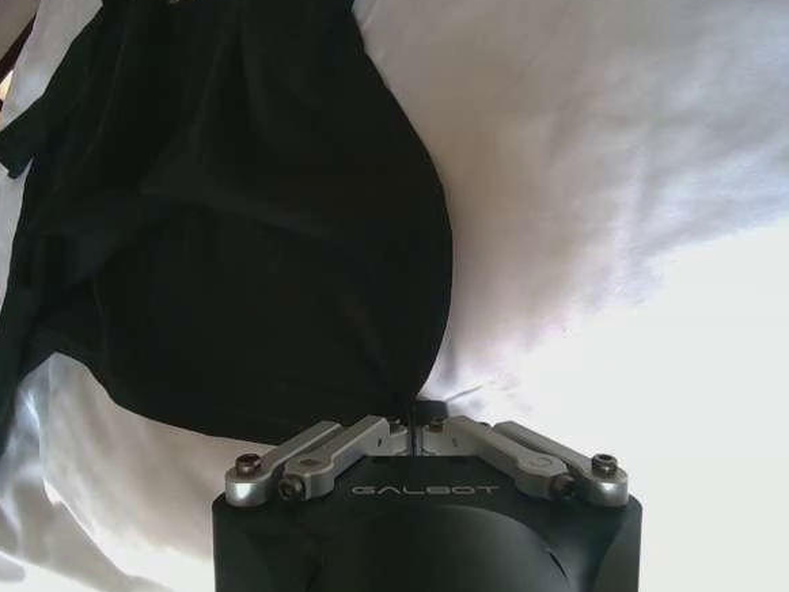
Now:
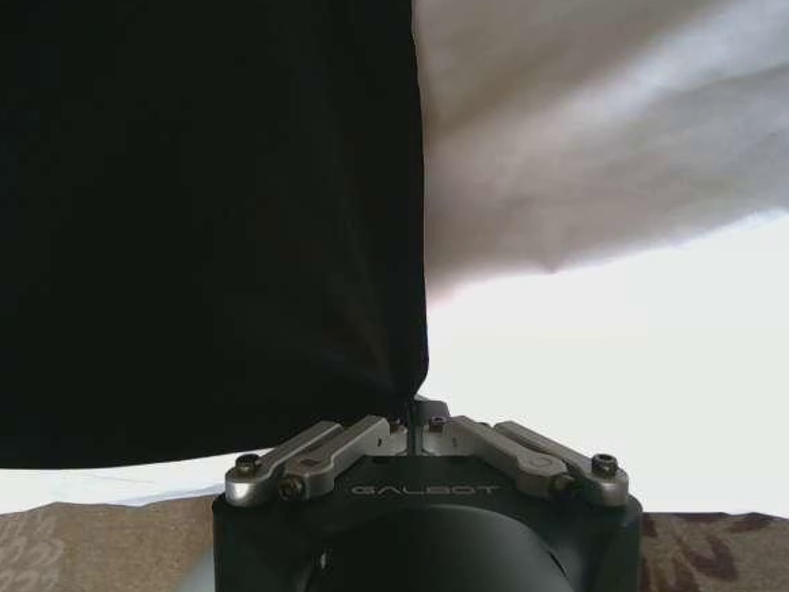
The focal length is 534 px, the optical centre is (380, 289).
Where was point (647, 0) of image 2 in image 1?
out of view
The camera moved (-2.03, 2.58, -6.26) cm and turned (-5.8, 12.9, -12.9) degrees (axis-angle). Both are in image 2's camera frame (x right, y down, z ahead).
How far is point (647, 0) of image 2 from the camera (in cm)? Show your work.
In image 1: out of view, so can't triangulate
Estimated depth ≈ 17.8 cm
